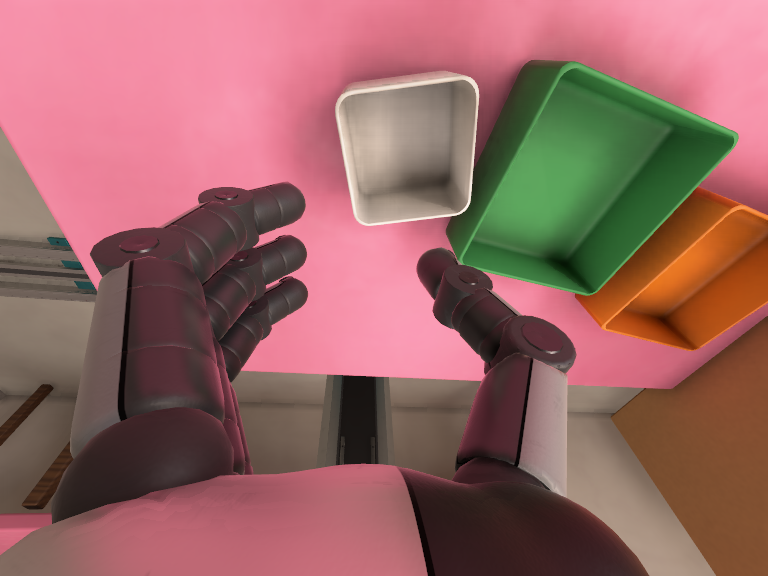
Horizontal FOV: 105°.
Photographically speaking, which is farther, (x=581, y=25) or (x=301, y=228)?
(x=301, y=228)

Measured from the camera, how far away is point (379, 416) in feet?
3.009

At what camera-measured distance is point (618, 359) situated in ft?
1.292

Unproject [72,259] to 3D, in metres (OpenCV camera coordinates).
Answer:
(-1.116, -0.102, 1.056)

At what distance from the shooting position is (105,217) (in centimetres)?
23.8

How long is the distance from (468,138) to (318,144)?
0.106m

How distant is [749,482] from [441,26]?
593 millimetres

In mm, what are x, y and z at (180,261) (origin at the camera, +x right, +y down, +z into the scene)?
(-47, -6, 69)

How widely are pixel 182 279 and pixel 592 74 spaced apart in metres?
0.206

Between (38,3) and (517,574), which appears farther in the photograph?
(38,3)

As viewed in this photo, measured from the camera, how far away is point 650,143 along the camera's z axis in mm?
220

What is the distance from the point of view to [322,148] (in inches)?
8.41

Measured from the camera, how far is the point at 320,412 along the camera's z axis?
69.39 inches

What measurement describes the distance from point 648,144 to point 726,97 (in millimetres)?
51

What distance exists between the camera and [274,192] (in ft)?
0.342

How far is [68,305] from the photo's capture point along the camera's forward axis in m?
1.234

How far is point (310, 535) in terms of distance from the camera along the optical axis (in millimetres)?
28

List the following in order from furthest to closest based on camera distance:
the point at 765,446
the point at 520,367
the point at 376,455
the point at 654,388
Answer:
the point at 376,455 > the point at 654,388 > the point at 765,446 > the point at 520,367

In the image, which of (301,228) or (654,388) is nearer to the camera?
(301,228)

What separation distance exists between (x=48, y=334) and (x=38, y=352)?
0.173 meters

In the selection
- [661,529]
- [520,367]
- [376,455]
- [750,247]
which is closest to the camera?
[520,367]

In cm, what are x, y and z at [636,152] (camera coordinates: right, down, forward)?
(19.1, -10.3, 22.4)

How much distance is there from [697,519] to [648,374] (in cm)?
20.2
